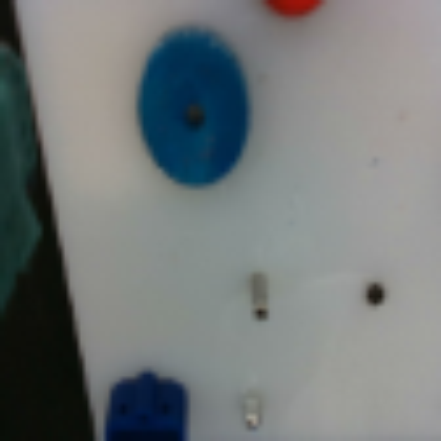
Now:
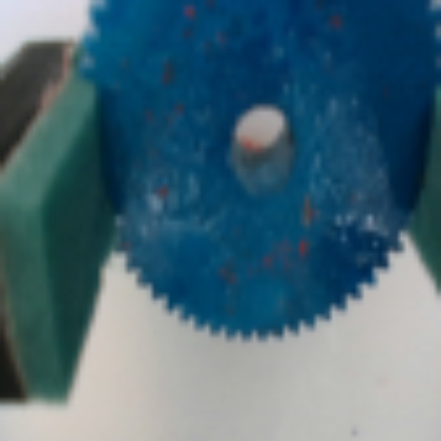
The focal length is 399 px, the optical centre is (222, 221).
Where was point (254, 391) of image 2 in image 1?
out of view
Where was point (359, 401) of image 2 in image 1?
out of view
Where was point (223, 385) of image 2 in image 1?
out of view
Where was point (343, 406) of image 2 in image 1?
out of view
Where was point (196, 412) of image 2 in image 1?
out of view
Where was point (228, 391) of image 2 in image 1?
out of view
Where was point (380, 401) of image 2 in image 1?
out of view
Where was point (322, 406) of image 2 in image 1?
out of view
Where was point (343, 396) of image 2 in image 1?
out of view
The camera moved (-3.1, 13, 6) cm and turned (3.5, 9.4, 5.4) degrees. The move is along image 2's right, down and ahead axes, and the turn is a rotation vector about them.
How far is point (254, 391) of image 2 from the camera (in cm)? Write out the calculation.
Match in image 1: out of view, so can't triangulate
Depth by eye: about 32.6 cm
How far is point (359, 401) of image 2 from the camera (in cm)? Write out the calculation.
Match in image 1: out of view, so can't triangulate
Depth by eye: about 33.7 cm
